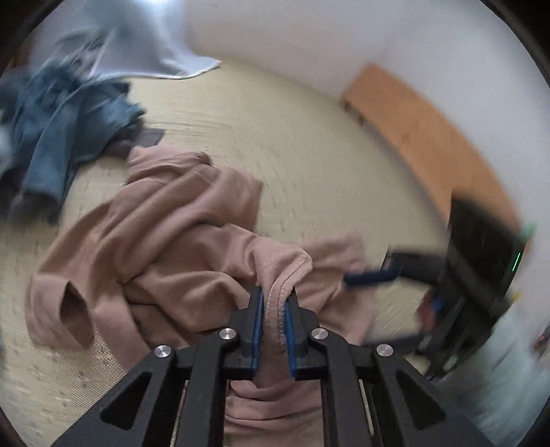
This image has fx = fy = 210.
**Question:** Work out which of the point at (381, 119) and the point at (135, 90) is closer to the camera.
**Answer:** the point at (135, 90)

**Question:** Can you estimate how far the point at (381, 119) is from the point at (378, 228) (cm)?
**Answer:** about 102.2 cm

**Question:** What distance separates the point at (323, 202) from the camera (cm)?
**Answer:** about 39.5 cm

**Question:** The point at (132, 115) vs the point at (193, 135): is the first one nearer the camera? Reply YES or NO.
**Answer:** YES

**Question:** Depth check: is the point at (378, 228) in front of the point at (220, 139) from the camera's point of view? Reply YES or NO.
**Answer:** NO

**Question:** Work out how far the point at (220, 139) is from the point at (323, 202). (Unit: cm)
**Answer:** about 23.1 cm

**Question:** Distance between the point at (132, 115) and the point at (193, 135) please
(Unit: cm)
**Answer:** about 12.2 cm

